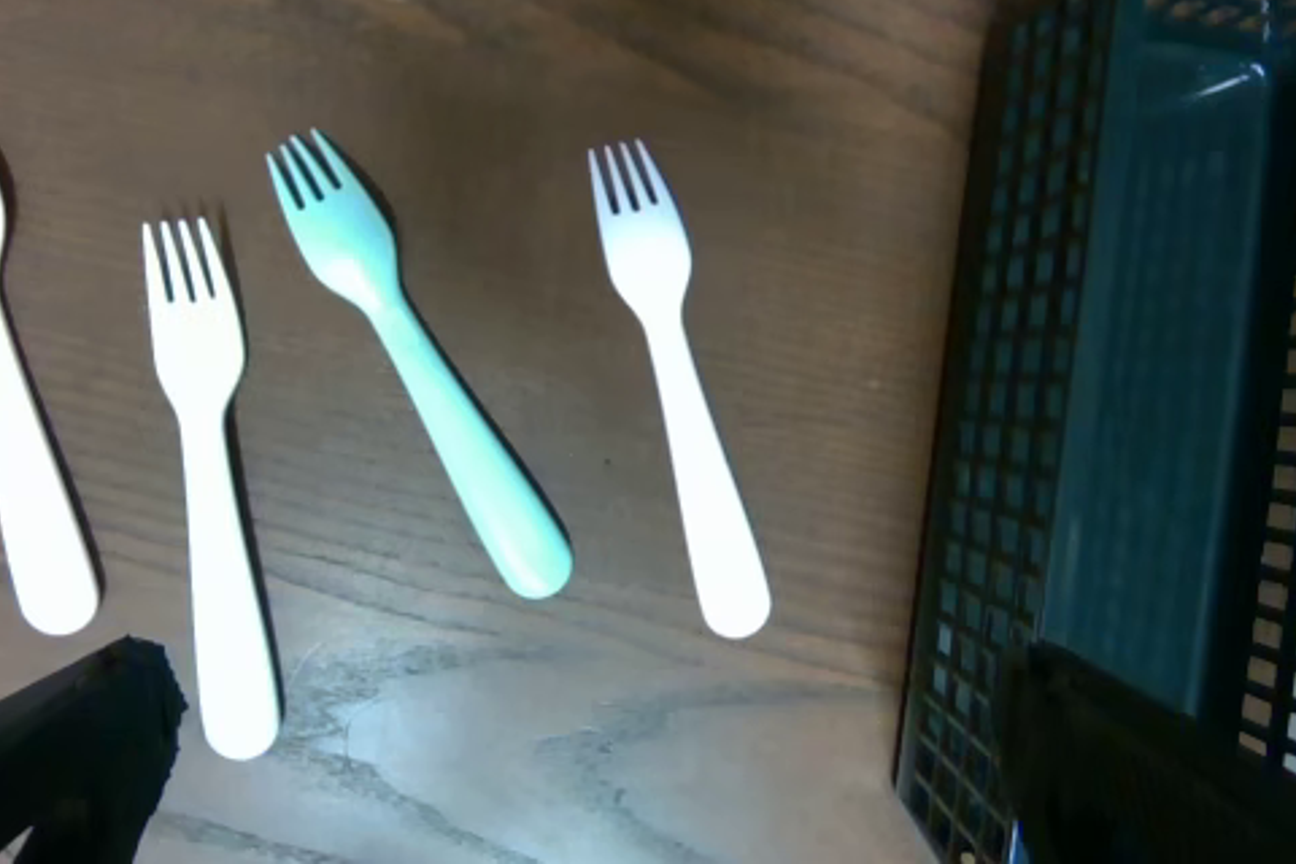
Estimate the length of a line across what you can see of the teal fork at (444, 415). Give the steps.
Real size ≈ 15.9 cm
Opposite edges: (290, 142), (546, 595)
Size in pixels = √((546 − 290)² + (595 − 142)²) = 520 px
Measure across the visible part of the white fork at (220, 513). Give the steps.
Real size ≈ 16.3 cm
Opposite edges: (182, 223), (252, 756)
Size in pixels = √((252 − 182)² + (756 − 223)²) = 538 px
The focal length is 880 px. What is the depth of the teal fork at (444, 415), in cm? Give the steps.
Distance from the camera = focal length × real size ÷ size in pixels = 880 × 15.9 ÷ 520 = 26.9 cm
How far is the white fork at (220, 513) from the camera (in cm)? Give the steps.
Distance from the camera = focal length × real size ÷ size in pixels = 880 × 16.3 ÷ 538 = 26.7 cm
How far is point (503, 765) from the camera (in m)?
0.274
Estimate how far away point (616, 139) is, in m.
0.276
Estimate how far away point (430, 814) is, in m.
0.272
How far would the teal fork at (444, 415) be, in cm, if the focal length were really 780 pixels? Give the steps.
Distance from the camera = focal length × real size ÷ size in pixels = 780 × 15.9 ÷ 520 = 23.9 cm
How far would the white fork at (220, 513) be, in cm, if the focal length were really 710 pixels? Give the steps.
Distance from the camera = focal length × real size ÷ size in pixels = 710 × 16.3 ÷ 538 = 21.5 cm
